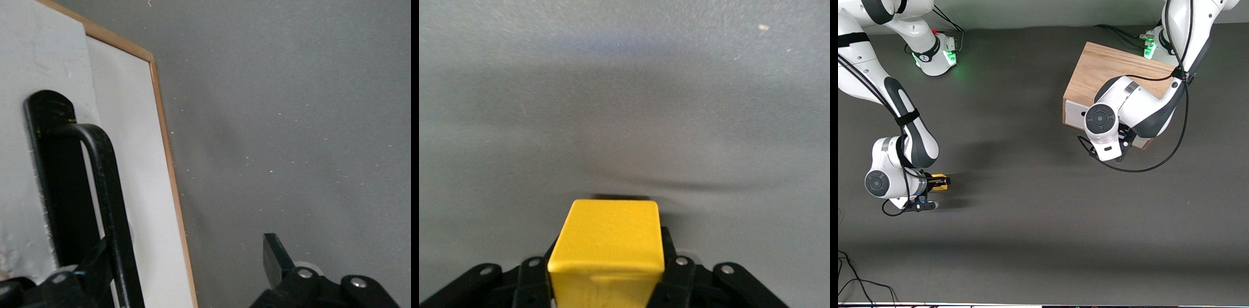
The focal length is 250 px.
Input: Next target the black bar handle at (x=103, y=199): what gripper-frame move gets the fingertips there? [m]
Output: left by 0.041, up by 0.044, back by 0.038
